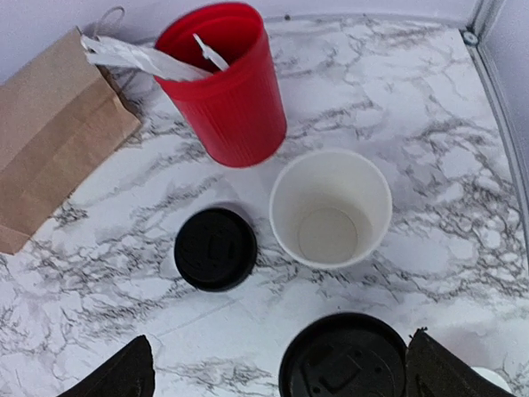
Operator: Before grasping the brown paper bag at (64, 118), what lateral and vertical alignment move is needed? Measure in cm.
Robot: 25.4 centimeters left, 4.6 centimeters up
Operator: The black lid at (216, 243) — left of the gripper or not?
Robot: yes
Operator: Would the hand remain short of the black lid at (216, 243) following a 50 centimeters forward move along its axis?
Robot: no
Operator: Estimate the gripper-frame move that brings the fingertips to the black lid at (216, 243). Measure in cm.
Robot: 6.2 centimeters left, 8.5 centimeters down, 19.5 centimeters forward
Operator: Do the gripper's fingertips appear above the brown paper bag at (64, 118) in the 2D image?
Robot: no
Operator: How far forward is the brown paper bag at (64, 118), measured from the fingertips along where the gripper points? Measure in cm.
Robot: 25.1 centimeters
